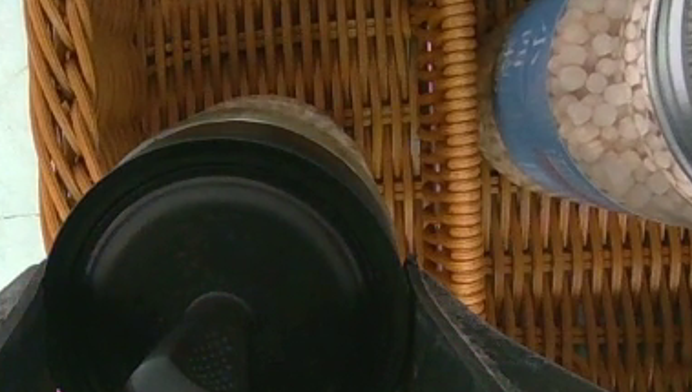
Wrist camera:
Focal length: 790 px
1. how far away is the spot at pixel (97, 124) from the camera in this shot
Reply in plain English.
Approximately 0.193 m.
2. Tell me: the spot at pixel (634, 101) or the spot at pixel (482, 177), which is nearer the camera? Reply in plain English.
The spot at pixel (634, 101).
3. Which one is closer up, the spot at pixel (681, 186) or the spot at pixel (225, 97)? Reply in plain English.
the spot at pixel (681, 186)
